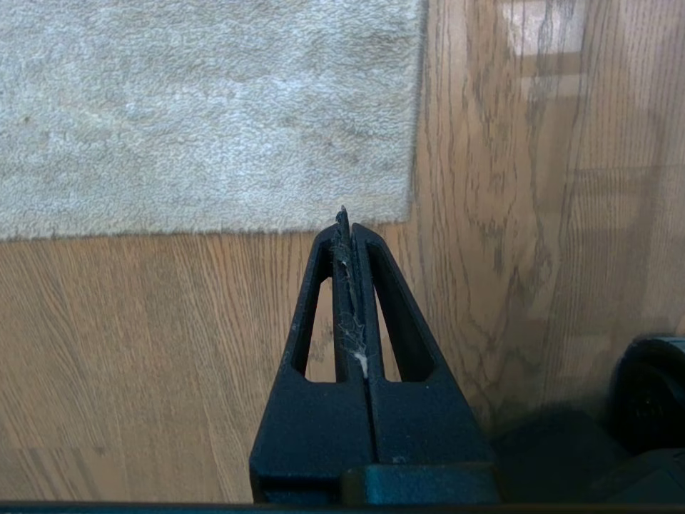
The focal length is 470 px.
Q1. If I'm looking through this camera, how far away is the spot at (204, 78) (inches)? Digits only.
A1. 14.9

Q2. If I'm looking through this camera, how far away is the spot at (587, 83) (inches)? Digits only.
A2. 16.0

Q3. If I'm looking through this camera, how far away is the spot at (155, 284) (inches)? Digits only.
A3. 18.3

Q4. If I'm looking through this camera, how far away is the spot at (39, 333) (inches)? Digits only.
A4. 19.1

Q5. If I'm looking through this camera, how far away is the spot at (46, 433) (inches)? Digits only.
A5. 21.4

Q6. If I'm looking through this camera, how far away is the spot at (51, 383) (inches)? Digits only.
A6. 20.2

